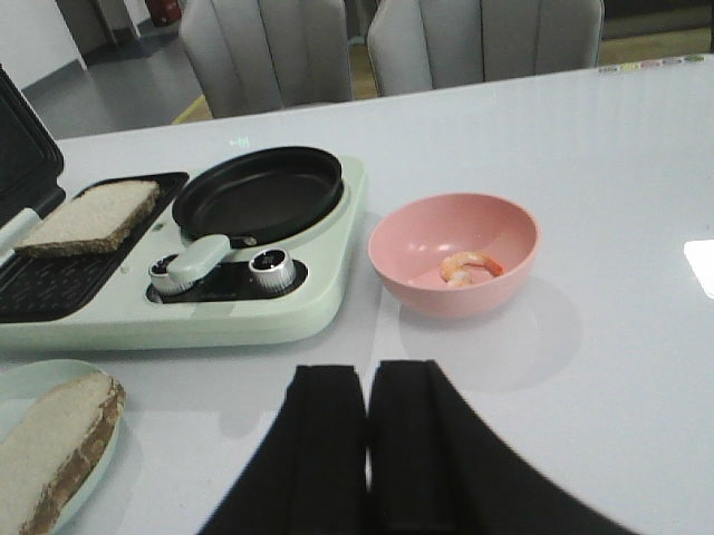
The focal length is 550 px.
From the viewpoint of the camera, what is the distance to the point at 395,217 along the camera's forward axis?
470 millimetres

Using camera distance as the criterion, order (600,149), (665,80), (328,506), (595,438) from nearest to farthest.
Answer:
(328,506)
(595,438)
(600,149)
(665,80)

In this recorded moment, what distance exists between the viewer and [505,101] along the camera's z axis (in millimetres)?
765

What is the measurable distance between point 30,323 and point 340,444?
1.443 ft

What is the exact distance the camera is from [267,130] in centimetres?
84.7

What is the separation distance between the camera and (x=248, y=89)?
5.742 ft

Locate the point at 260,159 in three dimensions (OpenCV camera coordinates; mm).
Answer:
(-99, -100, 581)

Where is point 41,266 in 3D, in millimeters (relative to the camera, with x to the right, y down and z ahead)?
(-296, 12, 525)

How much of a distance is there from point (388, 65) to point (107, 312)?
0.943 metres

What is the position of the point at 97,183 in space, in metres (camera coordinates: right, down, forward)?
(-0.299, -0.083, 0.644)

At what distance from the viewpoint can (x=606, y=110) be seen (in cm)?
68.4

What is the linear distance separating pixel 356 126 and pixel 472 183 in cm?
25.2

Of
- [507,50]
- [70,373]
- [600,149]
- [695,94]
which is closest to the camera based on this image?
[70,373]

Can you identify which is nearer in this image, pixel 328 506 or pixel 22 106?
pixel 328 506

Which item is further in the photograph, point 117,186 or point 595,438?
point 117,186

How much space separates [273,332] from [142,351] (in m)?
0.144

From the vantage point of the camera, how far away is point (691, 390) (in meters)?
0.348

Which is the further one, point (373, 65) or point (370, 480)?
point (373, 65)

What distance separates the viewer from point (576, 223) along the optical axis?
1.671 ft

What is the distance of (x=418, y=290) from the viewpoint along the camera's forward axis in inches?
15.26

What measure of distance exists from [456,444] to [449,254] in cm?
40.6

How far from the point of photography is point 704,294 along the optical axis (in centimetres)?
41.0

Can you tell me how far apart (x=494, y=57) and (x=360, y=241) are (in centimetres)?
87.1
